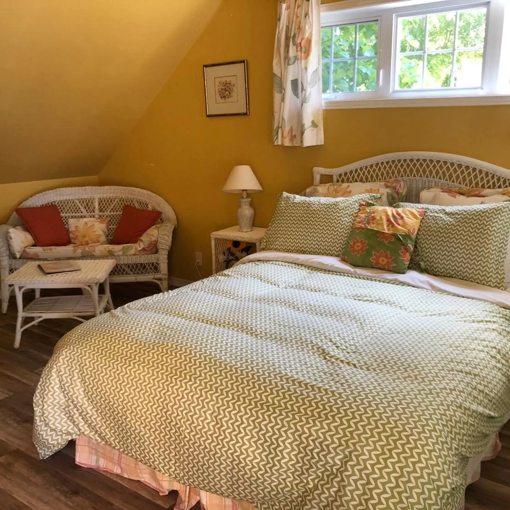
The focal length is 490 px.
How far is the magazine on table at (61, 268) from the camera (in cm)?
320.1
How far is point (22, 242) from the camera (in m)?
3.730
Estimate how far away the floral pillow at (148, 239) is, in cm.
383.0
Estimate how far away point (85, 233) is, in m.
4.059
